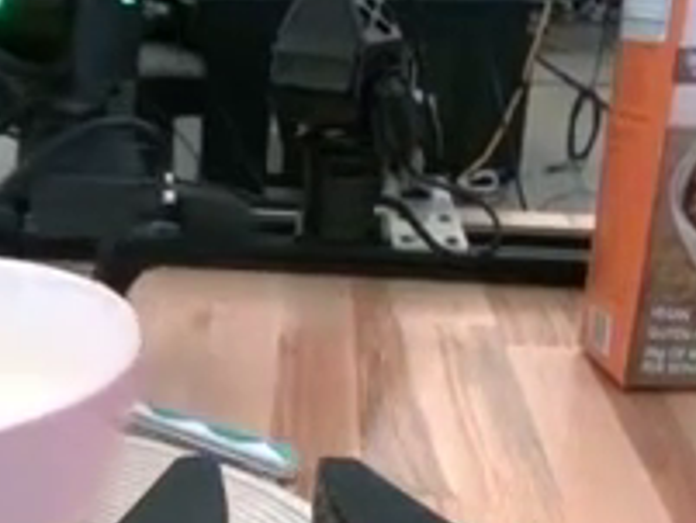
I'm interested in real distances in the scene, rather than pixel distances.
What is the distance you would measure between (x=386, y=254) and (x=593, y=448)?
0.274m

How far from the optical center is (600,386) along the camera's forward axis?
2.157ft

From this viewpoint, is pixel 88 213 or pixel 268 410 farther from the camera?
pixel 268 410

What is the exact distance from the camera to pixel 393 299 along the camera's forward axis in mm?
776

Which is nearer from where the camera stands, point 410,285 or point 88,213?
point 88,213

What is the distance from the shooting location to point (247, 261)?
0.814 metres

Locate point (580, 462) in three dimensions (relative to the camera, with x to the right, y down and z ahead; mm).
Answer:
(110, 99, 566)

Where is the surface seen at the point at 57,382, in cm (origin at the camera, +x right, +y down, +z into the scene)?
(-12.6, 5.2, 46.9)

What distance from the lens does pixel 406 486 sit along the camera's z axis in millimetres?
529

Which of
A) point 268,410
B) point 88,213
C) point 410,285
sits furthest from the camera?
point 410,285

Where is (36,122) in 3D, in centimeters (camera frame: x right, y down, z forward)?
(-14.9, -6.6, 52.0)

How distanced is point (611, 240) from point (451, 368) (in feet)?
0.373

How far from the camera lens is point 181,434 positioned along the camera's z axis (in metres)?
0.551

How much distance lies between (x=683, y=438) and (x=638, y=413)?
0.099 ft

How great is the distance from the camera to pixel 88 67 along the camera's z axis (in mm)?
518

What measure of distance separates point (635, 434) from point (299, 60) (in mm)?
311

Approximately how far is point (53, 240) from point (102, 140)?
6.8cm

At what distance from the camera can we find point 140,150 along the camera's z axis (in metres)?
0.530

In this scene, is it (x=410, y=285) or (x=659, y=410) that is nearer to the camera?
(x=659, y=410)

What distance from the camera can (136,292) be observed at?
74.9 centimetres

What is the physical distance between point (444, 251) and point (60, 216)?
14.17 inches

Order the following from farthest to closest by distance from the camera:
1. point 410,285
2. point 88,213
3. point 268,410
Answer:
point 410,285
point 268,410
point 88,213

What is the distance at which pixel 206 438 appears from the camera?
1.802 ft
